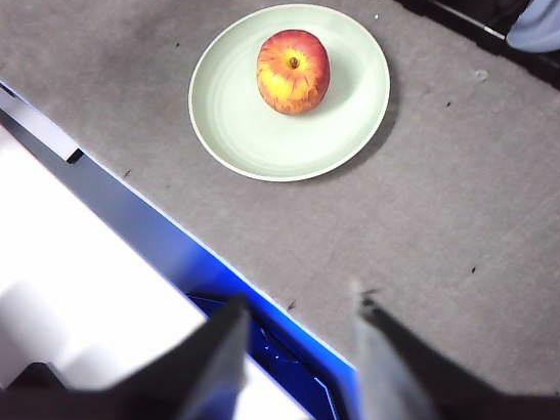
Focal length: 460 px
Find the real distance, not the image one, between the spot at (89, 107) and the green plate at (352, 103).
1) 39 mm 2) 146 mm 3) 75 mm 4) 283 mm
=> 4
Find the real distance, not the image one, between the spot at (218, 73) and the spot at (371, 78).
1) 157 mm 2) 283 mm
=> 1
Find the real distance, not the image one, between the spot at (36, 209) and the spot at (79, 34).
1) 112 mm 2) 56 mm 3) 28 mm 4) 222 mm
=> 4
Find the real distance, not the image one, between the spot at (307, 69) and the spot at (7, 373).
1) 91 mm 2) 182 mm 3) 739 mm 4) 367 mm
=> 4
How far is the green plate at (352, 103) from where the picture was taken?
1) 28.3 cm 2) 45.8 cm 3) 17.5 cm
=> 2
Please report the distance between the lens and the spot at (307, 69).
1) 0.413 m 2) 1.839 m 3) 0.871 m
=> 1
